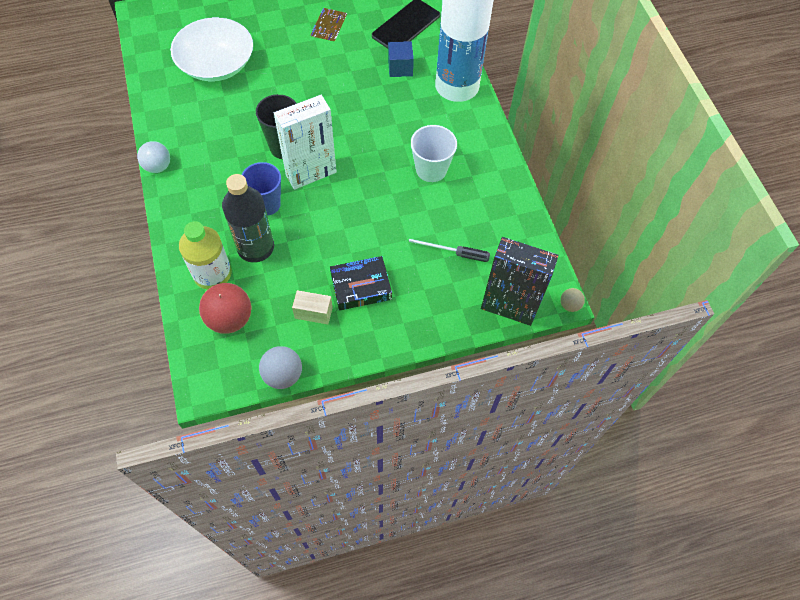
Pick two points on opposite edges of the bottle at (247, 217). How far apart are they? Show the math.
Physical size ≈ 6.2 cm
Edges: (228, 224), (265, 211)
Size in pixels = √((265 − 228)² + (224 − 211)²) = 39 px
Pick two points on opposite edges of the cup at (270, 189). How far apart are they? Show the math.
Physical size ≈ 8.2 cm
Edges: (253, 164), (280, 204)
Size in pixels = √((280 − 253)² + (204 − 164)²) = 48 px
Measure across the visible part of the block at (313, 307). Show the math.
Physical size ≈ 6.2 cm
Edges: (293, 304), (331, 310)
Size in pixels = √((331 − 293)² + (310 − 304)²) = 38 px
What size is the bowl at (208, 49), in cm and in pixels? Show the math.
Physical size ≈ 15.5 cm
Edges: (171, 49), (251, 49)
Size in pixels = 251 − 171 = 80 px
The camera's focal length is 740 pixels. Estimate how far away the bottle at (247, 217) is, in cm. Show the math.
Distance from the camera = focal length × physical size ÷ size in pixels = 740 × 6.2 ÷ 39 = 117.6 cm
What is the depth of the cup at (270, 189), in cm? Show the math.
Distance from the camera = focal length × physical size ÷ size in pixels = 740 × 8.2 ÷ 48 = 126.4 cm
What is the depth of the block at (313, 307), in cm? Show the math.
Distance from the camera = focal length × physical size ÷ size in pixels = 740 × 6.2 ÷ 38 = 120.7 cm
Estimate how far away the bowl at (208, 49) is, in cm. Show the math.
Distance from the camera = focal length × physical size ÷ size in pixels = 740 × 15.5 ÷ 80 = 143.4 cm
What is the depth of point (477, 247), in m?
1.300
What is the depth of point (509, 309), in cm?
120.9
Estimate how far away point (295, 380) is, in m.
1.143
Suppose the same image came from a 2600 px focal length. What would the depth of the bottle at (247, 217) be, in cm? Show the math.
Distance from the camera = focal length × physical size ÷ size in pixels = 2600 × 6.2 ÷ 39 = 413.3 cm
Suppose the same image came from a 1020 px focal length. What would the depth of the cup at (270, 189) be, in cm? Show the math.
Distance from the camera = focal length × physical size ÷ size in pixels = 1020 × 8.2 ÷ 48 = 174.2 cm
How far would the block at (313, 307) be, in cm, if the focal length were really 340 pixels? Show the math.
Distance from the camera = focal length × physical size ÷ size in pixels = 340 × 6.2 ÷ 38 = 55.5 cm
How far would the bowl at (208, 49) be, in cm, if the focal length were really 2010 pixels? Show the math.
Distance from the camera = focal length × physical size ÷ size in pixels = 2010 × 15.5 ÷ 80 = 389.4 cm
